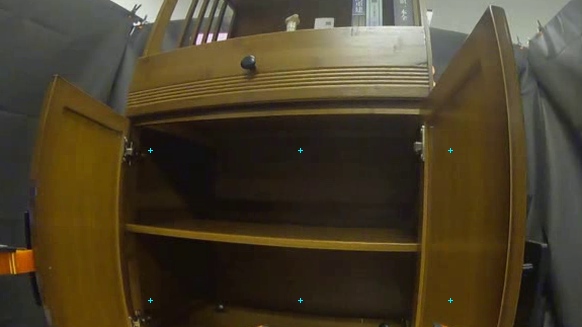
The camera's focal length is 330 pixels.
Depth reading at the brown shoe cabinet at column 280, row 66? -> I'd estimate 48.5 cm.
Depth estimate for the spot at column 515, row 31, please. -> Looks like 118.7 cm.
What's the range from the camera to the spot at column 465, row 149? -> About 25.1 cm from the camera.
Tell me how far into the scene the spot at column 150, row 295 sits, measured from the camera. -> I'd estimate 57.9 cm.
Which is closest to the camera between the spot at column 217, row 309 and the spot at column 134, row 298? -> The spot at column 134, row 298 is in front.
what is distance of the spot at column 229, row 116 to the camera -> Depth: 49.7 cm.
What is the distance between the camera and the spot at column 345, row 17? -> It's about 84.4 cm away.
